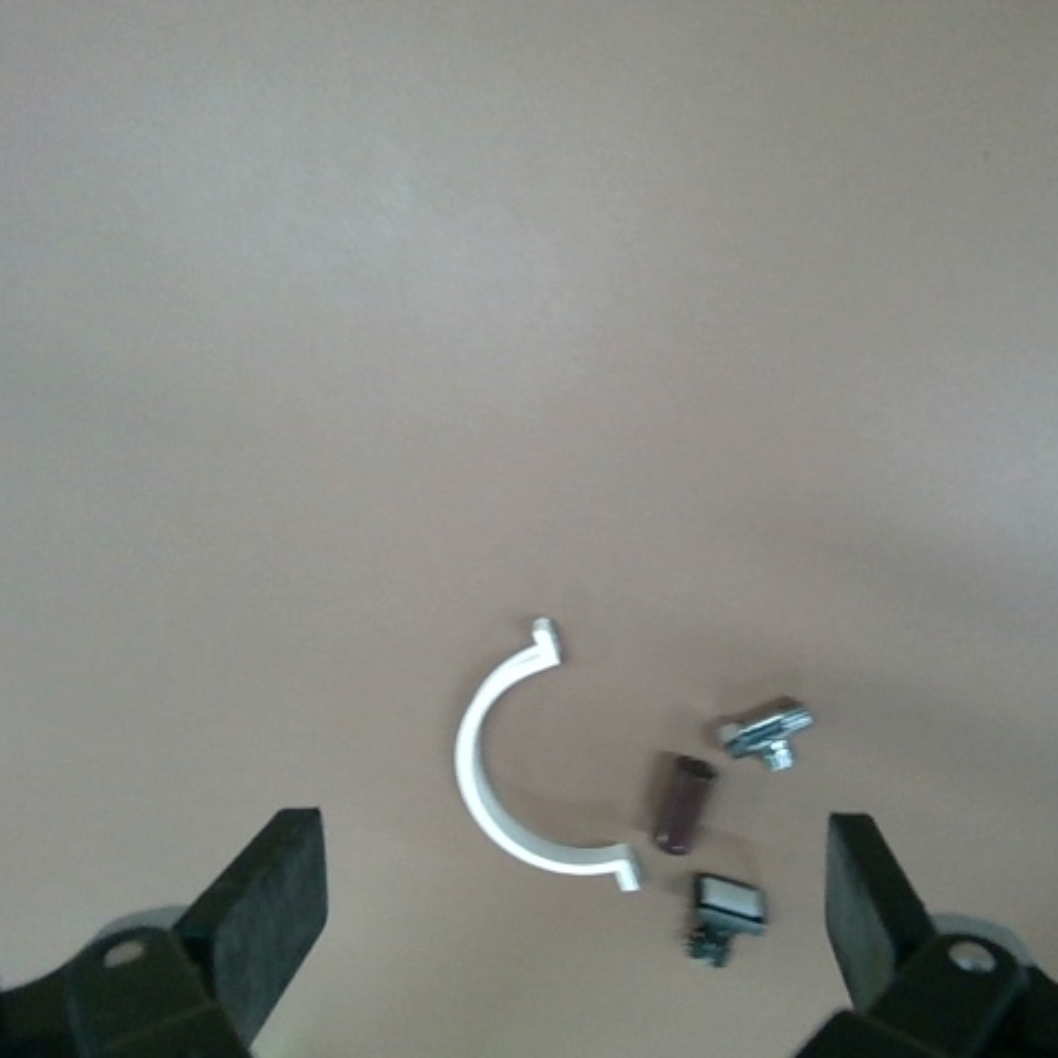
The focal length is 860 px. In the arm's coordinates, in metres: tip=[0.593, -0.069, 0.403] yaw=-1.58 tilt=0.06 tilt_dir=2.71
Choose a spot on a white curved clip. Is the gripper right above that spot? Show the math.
White curved clip: pixel (536, 660)
Where the gripper would land: (629, 543)
Gap right in the picture ≈ -0.061 m
Gap up in the picture ≈ -0.075 m
Picture right, in the arm's axes = (cos(yaw), sin(yaw)) = (cos(-1.58), sin(-1.58)) = (-0.009, -1.000)
Picture up, in the arm's axes = (-sin(yaw), cos(yaw)) = (1.000, -0.009)
Move = gap right · picture right + gap up · picture up = -0.061 · (-0.009, -1.000) + (-0.075) · (1.000, -0.009) = (-0.074, 0.062) m
New position = tip + move = (0.593, -0.069) + (-0.074, 0.062) = (0.519, -0.007) m
Length of the move = √((-0.074)² + 0.062²) = 0.097 m
Lined up (within 0.02 m)? 0.097 ≥ 0.02, so no
